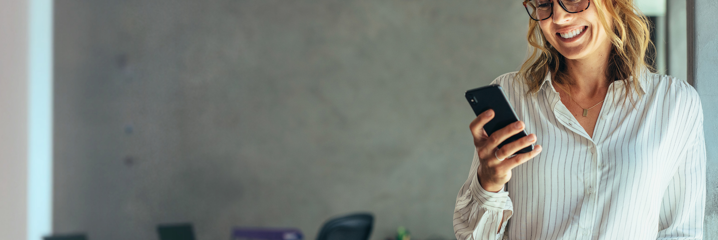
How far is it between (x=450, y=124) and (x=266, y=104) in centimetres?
136

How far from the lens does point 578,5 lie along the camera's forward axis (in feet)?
3.64

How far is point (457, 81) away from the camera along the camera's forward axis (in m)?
4.47

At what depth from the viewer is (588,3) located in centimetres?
110

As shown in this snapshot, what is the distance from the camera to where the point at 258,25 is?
193 inches

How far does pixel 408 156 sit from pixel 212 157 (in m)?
1.47

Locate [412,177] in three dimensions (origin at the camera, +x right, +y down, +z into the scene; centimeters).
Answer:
(37, 40, 453)

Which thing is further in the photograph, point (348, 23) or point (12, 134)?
point (348, 23)

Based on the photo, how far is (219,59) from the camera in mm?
4953

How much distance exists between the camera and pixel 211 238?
4.88 meters

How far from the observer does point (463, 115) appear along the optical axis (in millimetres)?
4455

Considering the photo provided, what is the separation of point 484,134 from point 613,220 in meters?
0.27

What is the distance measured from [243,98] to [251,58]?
297 mm

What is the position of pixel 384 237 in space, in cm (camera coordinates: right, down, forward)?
(18, 81, 453)

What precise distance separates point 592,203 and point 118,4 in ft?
15.5

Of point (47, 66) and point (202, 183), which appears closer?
point (47, 66)

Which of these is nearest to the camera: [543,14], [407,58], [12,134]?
[543,14]

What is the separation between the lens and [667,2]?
225 centimetres

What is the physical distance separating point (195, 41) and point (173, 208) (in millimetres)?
1247

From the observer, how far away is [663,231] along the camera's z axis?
46.2 inches

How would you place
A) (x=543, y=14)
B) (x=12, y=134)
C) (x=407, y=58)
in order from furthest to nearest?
(x=407, y=58), (x=12, y=134), (x=543, y=14)

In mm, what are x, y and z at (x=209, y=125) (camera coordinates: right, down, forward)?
(-1096, 39, 4944)

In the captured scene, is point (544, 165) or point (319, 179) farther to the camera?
point (319, 179)
